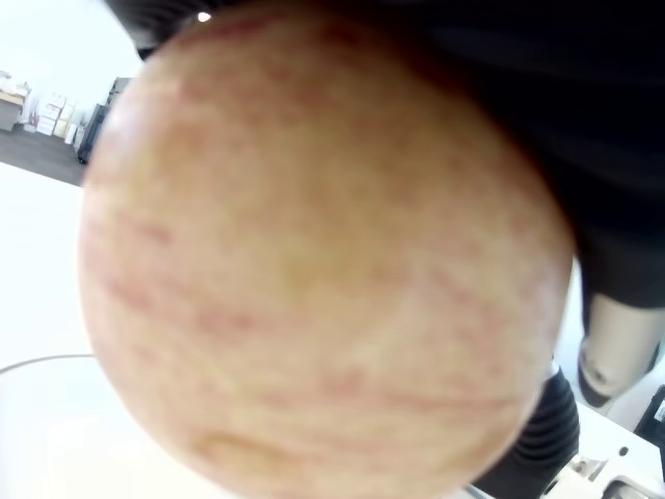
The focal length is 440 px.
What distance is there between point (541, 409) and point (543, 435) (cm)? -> 1.8 centimetres
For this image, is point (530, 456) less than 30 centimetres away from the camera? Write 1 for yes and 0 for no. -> 1
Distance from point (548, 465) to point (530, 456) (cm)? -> 1.3 centimetres
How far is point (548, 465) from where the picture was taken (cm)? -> 19.0 centimetres
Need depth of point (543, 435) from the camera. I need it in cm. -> 18.8 centimetres
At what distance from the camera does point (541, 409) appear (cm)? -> 18.5 centimetres
